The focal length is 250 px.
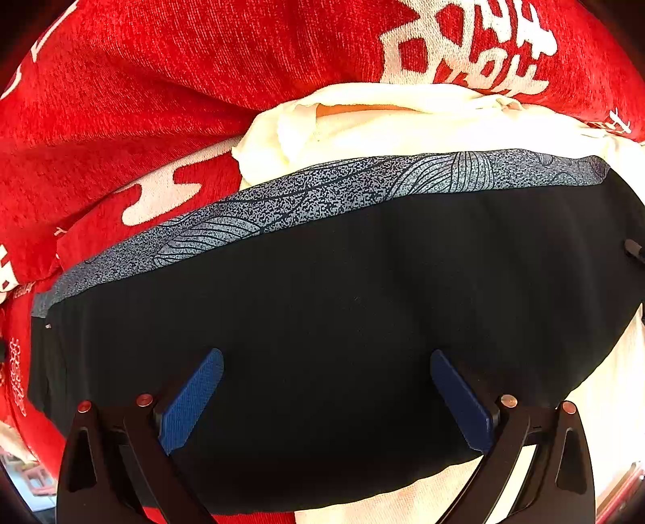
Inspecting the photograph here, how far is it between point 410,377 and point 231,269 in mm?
112

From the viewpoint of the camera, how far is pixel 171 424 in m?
0.060

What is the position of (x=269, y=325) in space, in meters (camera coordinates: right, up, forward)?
(-0.027, -0.026, 0.125)

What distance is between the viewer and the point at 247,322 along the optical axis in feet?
0.415

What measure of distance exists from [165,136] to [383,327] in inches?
8.03

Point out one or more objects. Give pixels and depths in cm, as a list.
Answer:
- red blanket [161,100]: 11.5 cm
- pants [342,343]: 11.7 cm

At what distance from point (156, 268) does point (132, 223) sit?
0.094 meters

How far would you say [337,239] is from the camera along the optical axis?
0.134 m

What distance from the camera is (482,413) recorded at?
0.196 feet

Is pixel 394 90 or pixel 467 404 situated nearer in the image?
pixel 467 404

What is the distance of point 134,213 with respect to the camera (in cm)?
18.8

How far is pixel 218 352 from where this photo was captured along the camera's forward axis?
0.357 ft

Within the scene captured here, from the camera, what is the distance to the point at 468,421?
2.66 inches

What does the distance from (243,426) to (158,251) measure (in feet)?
0.402

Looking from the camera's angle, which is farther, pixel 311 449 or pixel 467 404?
pixel 311 449

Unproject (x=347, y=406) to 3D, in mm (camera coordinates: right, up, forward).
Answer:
(11, -63, 107)

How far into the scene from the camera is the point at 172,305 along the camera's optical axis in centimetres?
13.6
